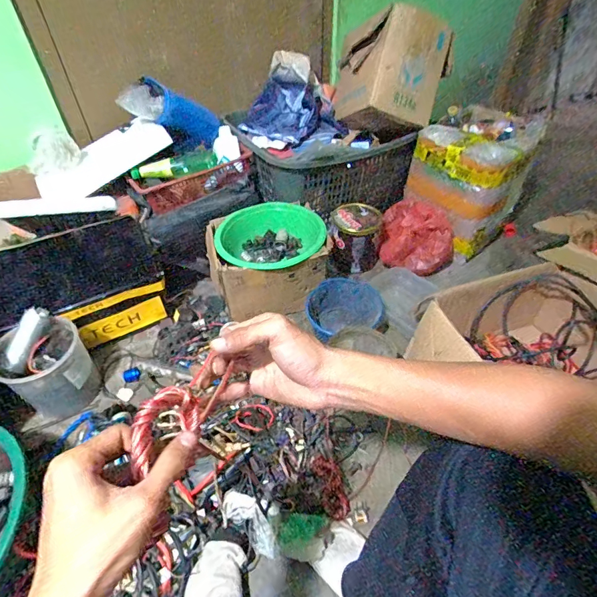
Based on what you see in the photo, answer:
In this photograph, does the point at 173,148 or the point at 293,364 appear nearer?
the point at 293,364

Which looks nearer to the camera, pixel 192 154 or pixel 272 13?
pixel 192 154

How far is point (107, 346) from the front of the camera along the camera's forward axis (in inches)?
40.20

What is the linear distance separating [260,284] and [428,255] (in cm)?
51.4

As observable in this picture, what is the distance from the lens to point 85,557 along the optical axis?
0.780 ft

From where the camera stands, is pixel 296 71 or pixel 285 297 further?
pixel 296 71

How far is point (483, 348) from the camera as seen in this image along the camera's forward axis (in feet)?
3.001

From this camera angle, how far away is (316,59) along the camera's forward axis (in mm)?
1309

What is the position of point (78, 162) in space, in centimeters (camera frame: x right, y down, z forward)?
(-54.3, -33.5, 96.3)

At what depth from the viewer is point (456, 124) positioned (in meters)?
1.216

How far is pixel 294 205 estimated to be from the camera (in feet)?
3.576

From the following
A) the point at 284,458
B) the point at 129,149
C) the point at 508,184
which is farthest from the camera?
the point at 508,184

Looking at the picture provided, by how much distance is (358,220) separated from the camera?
1.146 m

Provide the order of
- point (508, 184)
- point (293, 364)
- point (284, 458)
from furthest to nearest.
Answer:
point (508, 184)
point (284, 458)
point (293, 364)

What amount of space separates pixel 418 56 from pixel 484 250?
22.69 inches

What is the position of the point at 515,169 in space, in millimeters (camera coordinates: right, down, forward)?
(601, -358, 1083)

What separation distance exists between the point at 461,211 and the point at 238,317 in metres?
0.723

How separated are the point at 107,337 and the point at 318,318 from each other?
0.552 m

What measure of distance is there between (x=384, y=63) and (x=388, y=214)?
0.426 meters

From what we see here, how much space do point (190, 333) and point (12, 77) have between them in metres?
0.713

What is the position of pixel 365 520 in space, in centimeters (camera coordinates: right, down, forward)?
(12.1, 40.1, 70.5)

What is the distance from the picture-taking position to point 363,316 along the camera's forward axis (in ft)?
3.443

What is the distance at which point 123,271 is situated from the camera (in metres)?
0.936
